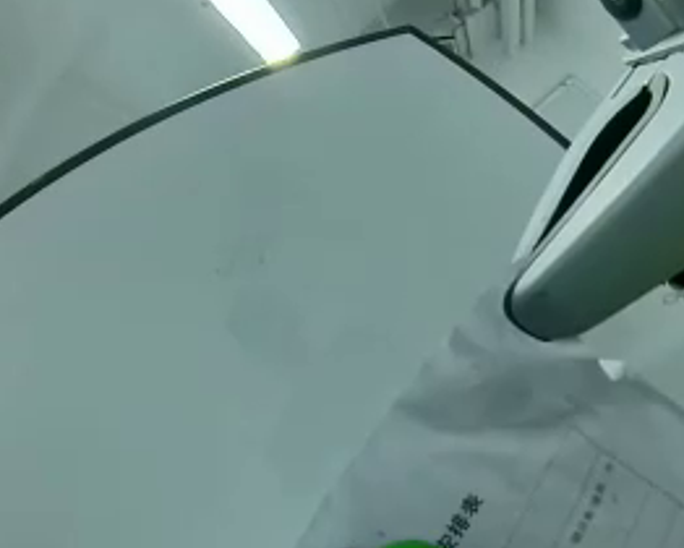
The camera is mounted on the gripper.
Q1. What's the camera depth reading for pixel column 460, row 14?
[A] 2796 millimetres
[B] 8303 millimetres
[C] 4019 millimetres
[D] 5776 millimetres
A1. [A]

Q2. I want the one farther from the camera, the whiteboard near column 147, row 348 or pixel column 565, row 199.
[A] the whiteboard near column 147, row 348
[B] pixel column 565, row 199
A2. [A]

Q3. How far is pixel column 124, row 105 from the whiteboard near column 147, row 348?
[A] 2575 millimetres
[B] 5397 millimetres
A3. [A]

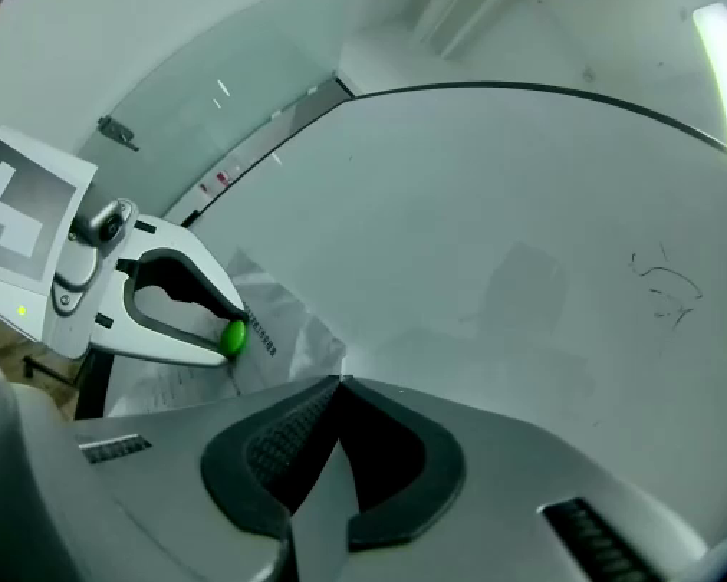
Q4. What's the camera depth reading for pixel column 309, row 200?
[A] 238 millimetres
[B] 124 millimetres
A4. [A]

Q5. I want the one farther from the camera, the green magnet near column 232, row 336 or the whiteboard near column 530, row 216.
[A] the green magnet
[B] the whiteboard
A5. [A]

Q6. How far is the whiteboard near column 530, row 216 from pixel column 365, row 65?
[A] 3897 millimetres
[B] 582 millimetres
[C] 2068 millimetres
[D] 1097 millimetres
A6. [C]

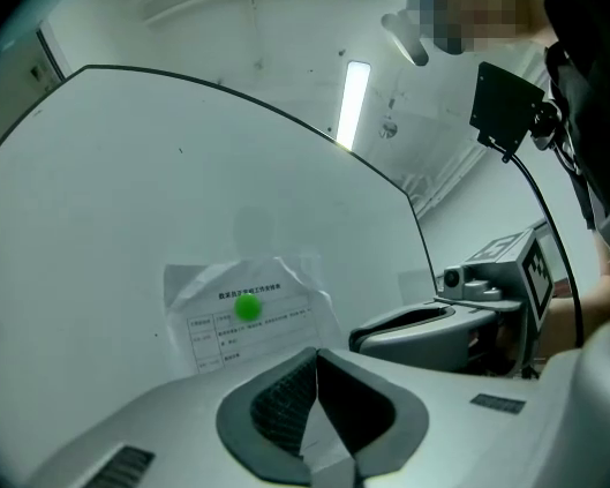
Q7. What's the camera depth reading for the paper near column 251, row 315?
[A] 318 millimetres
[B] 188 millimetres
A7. [B]

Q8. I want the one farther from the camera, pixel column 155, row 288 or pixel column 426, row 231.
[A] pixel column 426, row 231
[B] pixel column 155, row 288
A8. [A]

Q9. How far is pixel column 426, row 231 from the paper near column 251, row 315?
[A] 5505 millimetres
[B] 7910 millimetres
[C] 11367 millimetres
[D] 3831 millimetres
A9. [D]

